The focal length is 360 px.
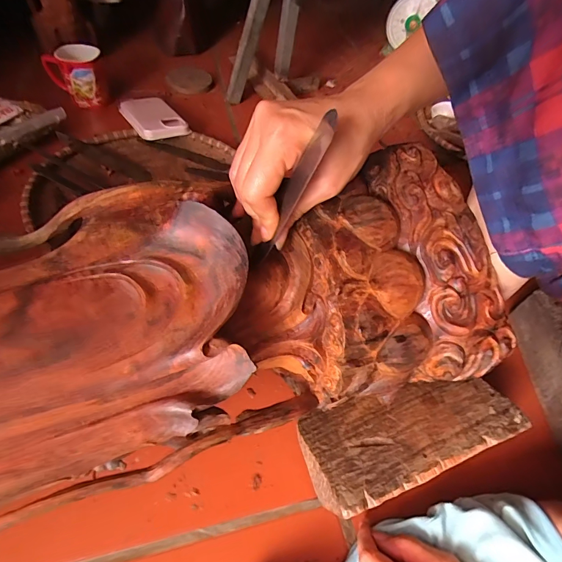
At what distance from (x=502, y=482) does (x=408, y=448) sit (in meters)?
0.169

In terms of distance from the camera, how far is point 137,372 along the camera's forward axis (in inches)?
8.75

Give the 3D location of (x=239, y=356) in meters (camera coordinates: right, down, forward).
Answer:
(-0.027, 0.048, 0.230)

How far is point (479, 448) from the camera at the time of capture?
1.034ft

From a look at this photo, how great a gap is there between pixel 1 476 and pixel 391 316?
26.3cm

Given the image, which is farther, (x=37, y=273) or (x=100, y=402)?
(x=37, y=273)

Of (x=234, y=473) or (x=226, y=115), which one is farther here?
(x=226, y=115)

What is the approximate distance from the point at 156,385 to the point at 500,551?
0.298 metres

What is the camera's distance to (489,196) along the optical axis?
0.271 metres

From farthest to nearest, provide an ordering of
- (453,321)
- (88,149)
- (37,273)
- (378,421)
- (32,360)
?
(88,149), (378,421), (453,321), (37,273), (32,360)

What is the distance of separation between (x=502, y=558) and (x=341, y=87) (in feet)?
3.004

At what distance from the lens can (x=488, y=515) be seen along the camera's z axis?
0.968ft

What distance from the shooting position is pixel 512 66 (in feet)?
0.731

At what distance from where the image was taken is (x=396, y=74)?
25.6cm

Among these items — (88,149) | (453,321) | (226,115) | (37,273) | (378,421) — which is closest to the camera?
(37,273)

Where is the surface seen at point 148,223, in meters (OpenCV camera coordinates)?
(-0.101, -0.044, 0.273)

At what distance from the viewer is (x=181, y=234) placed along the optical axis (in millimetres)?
251

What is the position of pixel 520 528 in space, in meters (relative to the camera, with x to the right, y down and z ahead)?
(0.192, 0.198, 0.289)

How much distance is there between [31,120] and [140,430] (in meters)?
0.608

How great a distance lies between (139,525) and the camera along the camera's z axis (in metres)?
0.323

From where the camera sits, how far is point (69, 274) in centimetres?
23.9

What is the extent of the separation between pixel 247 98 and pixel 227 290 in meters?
0.691
